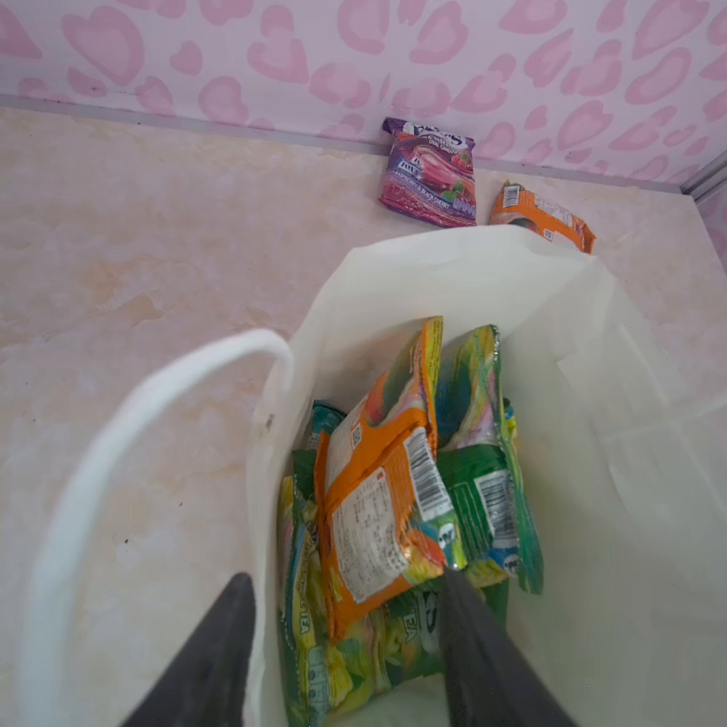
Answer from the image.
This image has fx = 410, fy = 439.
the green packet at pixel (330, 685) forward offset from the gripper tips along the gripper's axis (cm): 6.7
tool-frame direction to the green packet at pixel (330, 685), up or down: down
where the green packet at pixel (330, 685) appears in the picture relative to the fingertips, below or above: below
